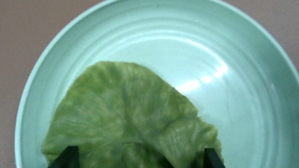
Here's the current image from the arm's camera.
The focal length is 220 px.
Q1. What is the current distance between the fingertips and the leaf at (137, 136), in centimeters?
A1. 2.5 cm

